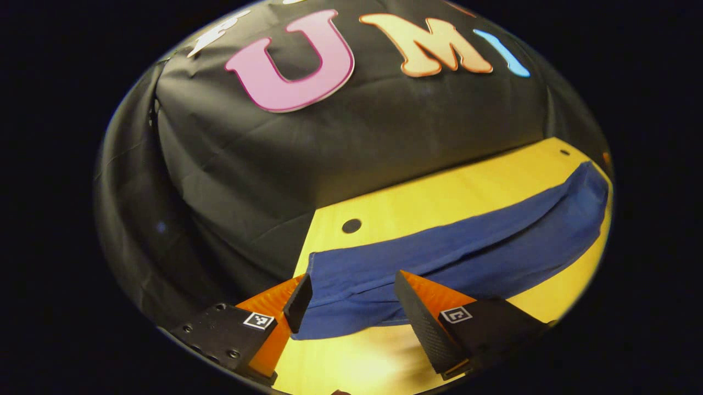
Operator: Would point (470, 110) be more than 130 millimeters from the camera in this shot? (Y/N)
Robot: Y
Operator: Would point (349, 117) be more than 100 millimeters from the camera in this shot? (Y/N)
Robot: Y
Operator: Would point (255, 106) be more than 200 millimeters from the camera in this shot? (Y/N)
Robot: Y
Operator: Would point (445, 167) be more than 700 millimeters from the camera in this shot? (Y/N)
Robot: N
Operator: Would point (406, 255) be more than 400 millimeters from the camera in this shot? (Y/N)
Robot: N
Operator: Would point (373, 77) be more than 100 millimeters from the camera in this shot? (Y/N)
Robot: Y
